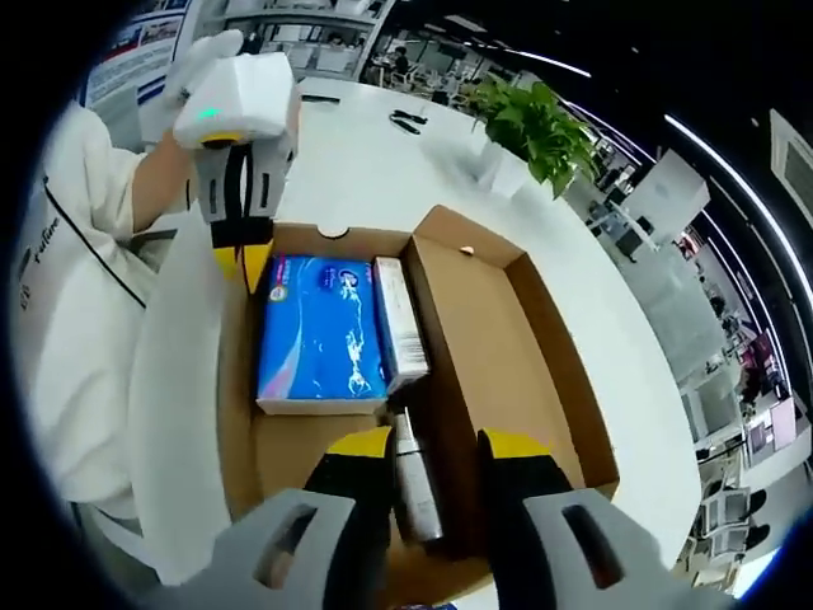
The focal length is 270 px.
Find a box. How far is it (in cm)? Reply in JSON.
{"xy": [402, 348], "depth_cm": 20.5}
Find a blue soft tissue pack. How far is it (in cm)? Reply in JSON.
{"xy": [320, 352], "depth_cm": 18.3}
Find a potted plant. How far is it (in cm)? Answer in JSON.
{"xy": [526, 121], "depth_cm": 46.5}
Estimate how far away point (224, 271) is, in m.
0.17
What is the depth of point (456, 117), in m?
1.19
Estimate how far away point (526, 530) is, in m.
0.04
